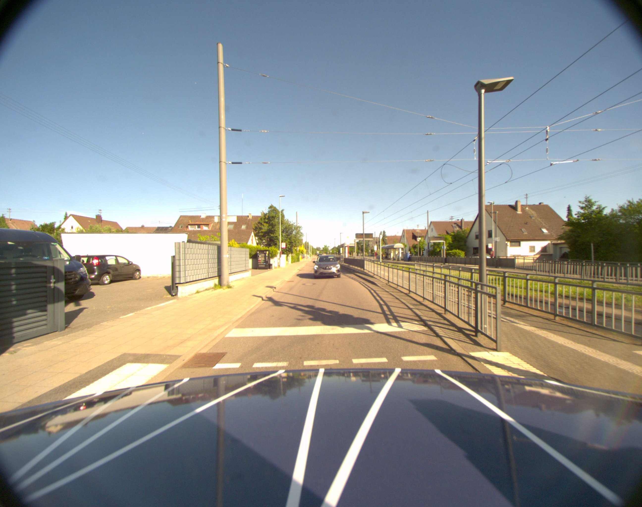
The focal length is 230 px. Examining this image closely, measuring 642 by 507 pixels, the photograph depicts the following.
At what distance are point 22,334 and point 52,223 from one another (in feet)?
137

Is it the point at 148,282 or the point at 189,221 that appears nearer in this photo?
the point at 148,282

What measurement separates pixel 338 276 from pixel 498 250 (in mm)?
34513

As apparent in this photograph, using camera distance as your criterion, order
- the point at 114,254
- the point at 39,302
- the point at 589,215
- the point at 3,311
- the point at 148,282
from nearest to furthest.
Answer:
1. the point at 3,311
2. the point at 39,302
3. the point at 148,282
4. the point at 114,254
5. the point at 589,215

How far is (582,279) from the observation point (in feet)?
39.9

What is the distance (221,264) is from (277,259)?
1422 cm

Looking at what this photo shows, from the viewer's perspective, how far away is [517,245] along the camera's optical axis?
35.1m

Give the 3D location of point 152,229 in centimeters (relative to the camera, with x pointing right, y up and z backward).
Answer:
(-5476, 861, -7288)

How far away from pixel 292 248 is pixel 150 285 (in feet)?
98.5

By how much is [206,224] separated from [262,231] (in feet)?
57.5

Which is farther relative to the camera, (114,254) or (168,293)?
(114,254)

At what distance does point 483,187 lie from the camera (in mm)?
4016

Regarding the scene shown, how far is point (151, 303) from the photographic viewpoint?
764 cm

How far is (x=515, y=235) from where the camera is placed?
3474cm

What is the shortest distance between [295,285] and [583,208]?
2279cm

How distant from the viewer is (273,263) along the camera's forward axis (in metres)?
23.5

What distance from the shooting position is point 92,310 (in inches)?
262

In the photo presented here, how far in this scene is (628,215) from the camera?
17738mm

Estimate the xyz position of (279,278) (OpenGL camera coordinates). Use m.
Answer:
(-3.13, -1.61, -16.35)

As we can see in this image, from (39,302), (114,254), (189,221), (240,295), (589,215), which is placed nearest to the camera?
(39,302)

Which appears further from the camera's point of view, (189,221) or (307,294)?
(189,221)

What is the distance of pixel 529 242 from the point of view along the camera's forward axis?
3500 centimetres

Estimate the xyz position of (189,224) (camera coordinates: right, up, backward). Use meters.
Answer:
(-27.85, 6.53, -47.13)
